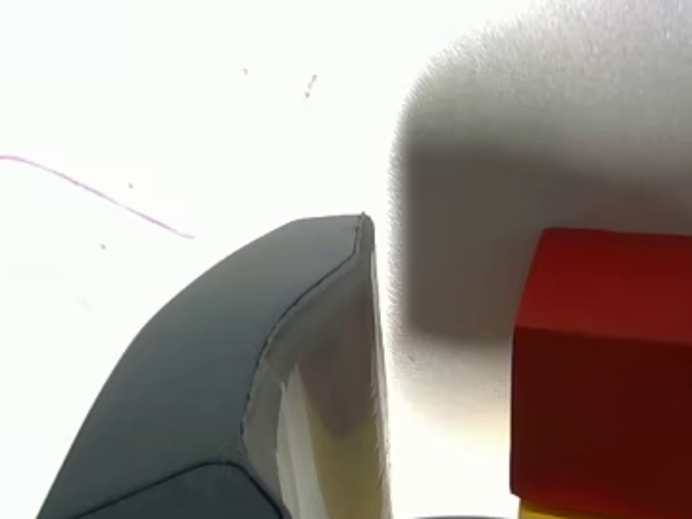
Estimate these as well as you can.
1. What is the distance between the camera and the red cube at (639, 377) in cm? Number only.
12.2
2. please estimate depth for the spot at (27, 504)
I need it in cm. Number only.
28.2
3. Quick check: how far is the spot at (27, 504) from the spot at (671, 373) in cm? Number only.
24.9
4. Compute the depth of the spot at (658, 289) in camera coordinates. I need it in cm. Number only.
13.2
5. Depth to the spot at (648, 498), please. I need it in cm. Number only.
13.2
